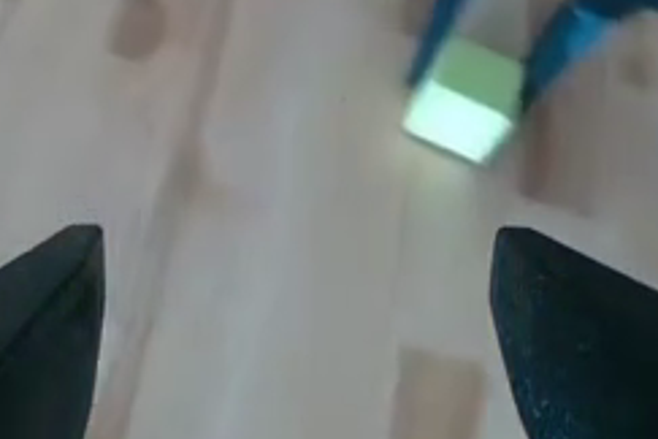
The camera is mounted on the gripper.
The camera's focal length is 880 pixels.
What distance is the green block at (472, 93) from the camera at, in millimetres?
Around 315 millimetres.
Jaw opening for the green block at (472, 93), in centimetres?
Around 3 centimetres.
